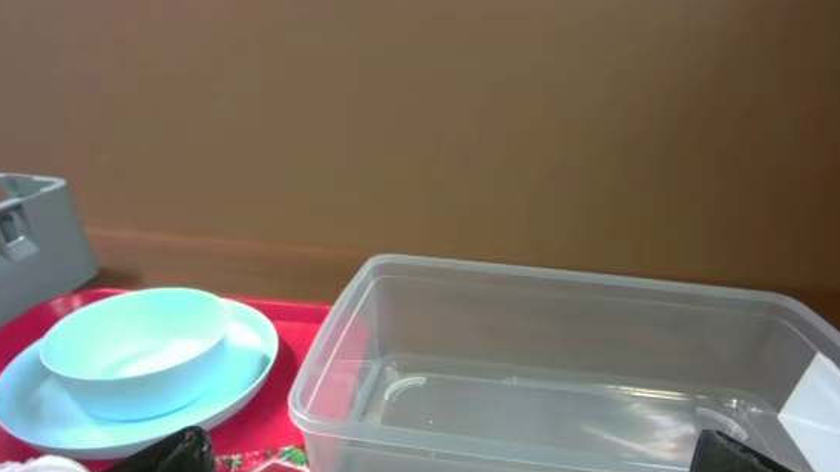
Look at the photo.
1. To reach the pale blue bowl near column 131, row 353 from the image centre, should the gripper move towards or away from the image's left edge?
towards
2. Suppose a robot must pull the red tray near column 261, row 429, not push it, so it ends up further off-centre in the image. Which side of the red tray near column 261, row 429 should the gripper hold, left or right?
left
